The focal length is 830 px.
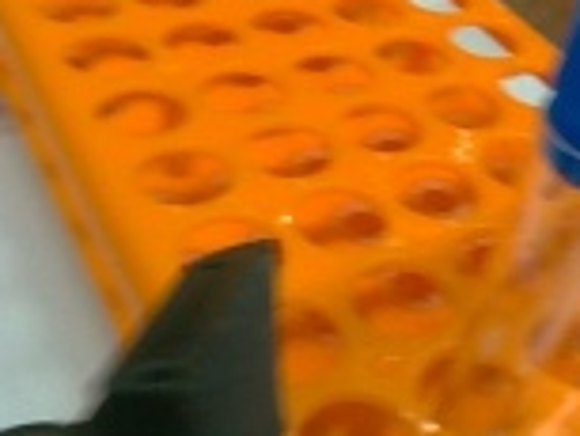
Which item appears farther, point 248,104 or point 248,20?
point 248,20

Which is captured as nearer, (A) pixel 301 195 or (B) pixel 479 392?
(B) pixel 479 392

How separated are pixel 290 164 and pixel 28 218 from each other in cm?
8.4

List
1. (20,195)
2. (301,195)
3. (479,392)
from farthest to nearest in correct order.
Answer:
(20,195), (301,195), (479,392)

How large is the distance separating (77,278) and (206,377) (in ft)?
0.470

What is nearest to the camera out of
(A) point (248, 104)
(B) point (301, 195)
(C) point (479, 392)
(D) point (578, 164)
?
(D) point (578, 164)

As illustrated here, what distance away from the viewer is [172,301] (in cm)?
9.0

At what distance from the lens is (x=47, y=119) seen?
0.599 feet

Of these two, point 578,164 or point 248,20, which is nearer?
point 578,164

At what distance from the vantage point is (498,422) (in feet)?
0.421

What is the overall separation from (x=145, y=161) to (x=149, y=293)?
0.114 ft

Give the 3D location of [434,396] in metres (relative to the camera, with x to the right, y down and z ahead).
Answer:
(0.024, 0.030, 0.134)

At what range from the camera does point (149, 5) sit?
222mm

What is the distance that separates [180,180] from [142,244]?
0.86 inches

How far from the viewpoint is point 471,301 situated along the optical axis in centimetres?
14.7

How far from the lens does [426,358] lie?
0.137 metres

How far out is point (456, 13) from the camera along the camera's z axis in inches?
8.70

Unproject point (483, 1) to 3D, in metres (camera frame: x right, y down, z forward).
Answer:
(0.053, -0.059, 0.226)

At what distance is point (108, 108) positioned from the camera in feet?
0.606

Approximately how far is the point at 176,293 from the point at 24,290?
0.128 m

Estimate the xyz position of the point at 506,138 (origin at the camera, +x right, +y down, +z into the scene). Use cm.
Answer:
(4.9, -1.8, 18.2)

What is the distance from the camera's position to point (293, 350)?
5.65 inches

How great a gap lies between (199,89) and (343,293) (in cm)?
6.6
